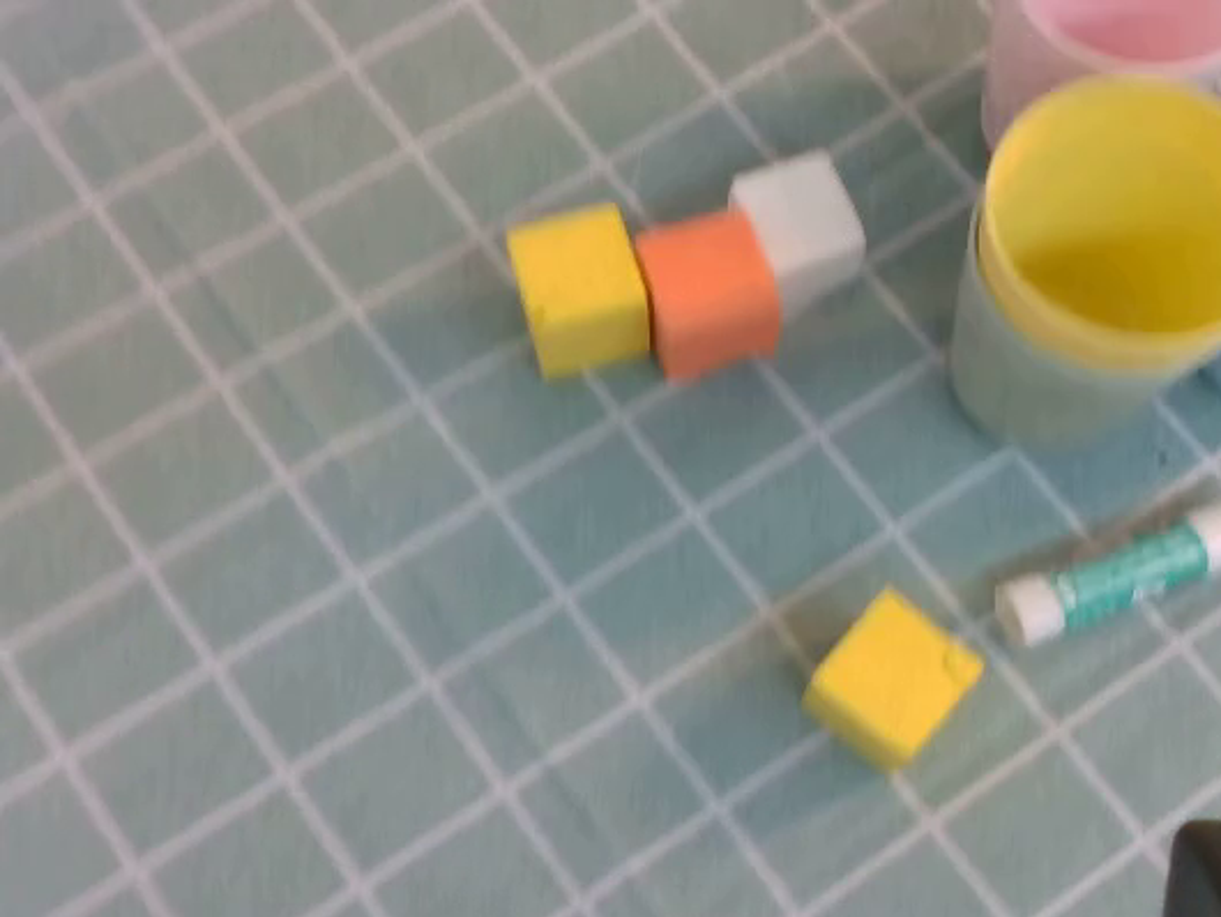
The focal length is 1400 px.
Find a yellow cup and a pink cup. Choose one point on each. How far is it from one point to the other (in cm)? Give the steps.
Yellow cup: pixel (1139, 206), depth ≈ 39.6 cm
Pink cup: pixel (1047, 44), depth ≈ 39.4 cm
Offset in the image plane ≈ 5.2 cm
Depth offset = 39.6 − 39.4 = 0.2 cm
Straight-line distance = √(offset in the image plane² + depth offset²) = √(5.2² + 0.2²) = 5.2 cm
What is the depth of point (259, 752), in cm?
40.3
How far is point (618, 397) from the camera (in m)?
0.440
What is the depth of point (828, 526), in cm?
43.0
